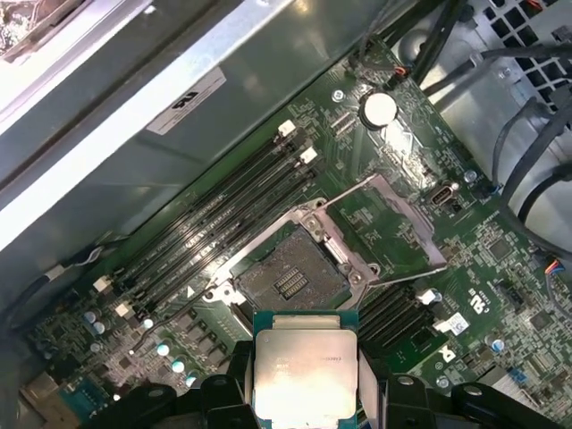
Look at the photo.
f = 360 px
Which one is less deep in the scene, the cpu seen at (306, 376) or the socket seen at (290, 278)?
A. the cpu B. the socket
A. the cpu
Is the point at (325, 76) nearer than 500 millimetres to the camera or not?
A. Yes B. No
A. Yes
Which one is more distant from the lens: the point at (175, 40) or the point at (527, 329)?
A. the point at (175, 40) B. the point at (527, 329)
B. the point at (527, 329)
Distance of the point at (166, 248) from the lens?
A. 374 millimetres B. 230 millimetres
B. 230 millimetres
Nearer to camera: the point at (319, 378), or the point at (361, 40)?
A. the point at (361, 40) B. the point at (319, 378)
B. the point at (319, 378)
Find the distance between the socket seen at (290, 278) and the point at (319, 378).
A. 150 millimetres B. 91 millimetres
B. 91 millimetres
For this image, is the point at (209, 105) less than 200 millimetres away from the camera?
A. No B. Yes
B. Yes
Tell me the distance between the cpu seen at (306, 376) and the point at (527, 329).
A. 106 millimetres B. 61 millimetres C. 322 millimetres D. 185 millimetres
D. 185 millimetres
